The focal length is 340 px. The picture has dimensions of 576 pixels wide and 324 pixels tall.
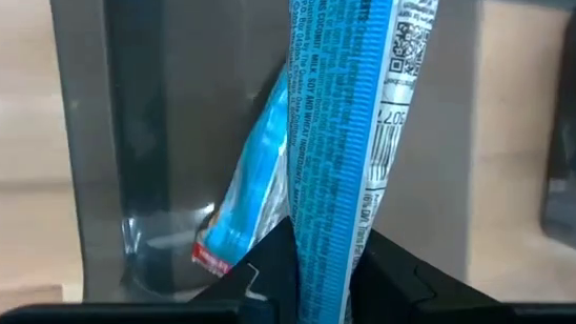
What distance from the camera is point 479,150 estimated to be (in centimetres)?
23.6

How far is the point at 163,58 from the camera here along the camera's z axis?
6.44 inches

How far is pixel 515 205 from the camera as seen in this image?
0.830ft

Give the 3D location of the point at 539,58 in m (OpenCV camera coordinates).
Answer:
(0.182, -0.075, 0.244)

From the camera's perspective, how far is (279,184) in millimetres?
149

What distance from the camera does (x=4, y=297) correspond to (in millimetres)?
153

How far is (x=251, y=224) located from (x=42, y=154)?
9.9cm

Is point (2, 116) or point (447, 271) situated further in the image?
point (447, 271)

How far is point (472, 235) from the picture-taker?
24.2cm

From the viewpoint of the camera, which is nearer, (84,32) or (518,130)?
(84,32)

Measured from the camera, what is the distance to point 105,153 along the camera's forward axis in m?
0.160

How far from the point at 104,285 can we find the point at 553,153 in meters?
0.308

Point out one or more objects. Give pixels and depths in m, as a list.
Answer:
- light-blue granola bar (355, 116): 0.075 m

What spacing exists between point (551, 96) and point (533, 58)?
3.4cm

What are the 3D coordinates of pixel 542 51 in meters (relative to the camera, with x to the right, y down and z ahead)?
(0.184, -0.080, 0.245)

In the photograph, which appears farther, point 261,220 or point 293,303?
point 261,220

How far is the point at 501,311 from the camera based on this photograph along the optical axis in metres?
0.035

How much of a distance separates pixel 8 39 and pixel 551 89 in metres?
0.332
